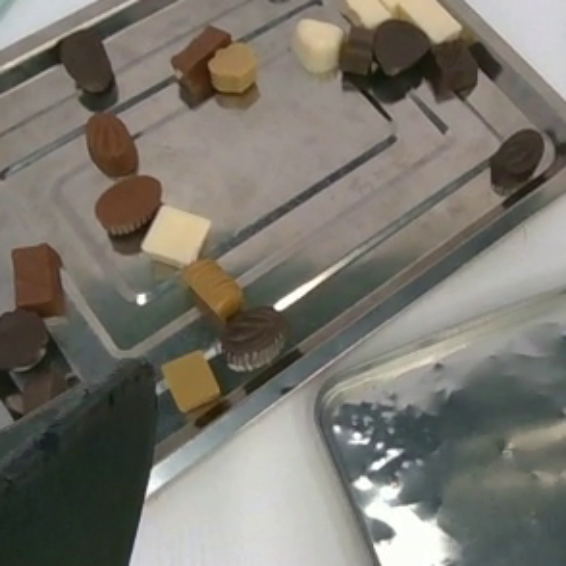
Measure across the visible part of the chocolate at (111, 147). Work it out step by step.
True size: about 3.5 cm
Opposite edges: (100, 114), (121, 176)
Apparent size = sqrt((121 - 100)^2 + (176 - 114)^2) = 65 px
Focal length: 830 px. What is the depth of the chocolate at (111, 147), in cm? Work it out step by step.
Distance from the camera = focal length * true size / apparent size = 830 * 3.5 / 65 = 44.7 cm
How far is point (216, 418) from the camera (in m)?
0.391
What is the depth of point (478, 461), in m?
0.397
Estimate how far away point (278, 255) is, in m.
0.436
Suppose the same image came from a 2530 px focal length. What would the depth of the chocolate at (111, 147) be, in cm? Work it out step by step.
Distance from the camera = focal length * true size / apparent size = 2530 * 3.5 / 65 = 136.2 cm
